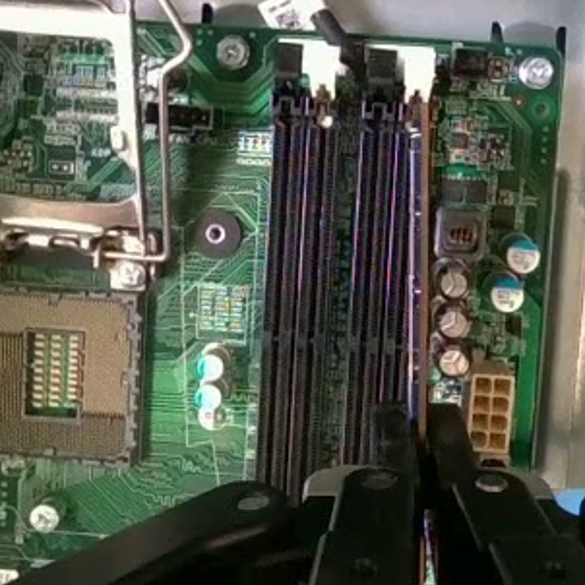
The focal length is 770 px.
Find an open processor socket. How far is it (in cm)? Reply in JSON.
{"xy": [57, 378], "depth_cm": 18.7}
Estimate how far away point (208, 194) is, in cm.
18.5
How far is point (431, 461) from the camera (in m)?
0.136
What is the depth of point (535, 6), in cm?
19.3
